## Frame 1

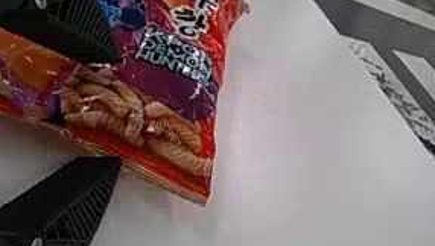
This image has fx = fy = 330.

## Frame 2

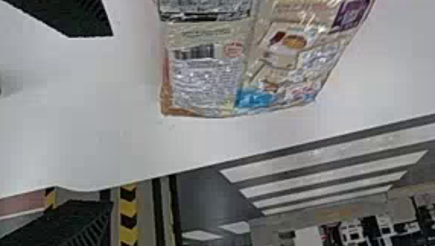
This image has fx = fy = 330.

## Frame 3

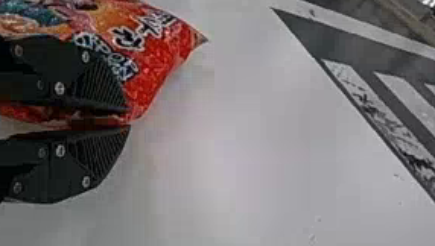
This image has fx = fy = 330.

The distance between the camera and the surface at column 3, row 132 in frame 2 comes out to 0.416m.
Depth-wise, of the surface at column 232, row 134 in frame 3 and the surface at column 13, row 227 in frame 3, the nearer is the surface at column 13, row 227 in frame 3.
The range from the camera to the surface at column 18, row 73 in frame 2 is 0.313m.
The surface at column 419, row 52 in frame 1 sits 3.331m from the camera.
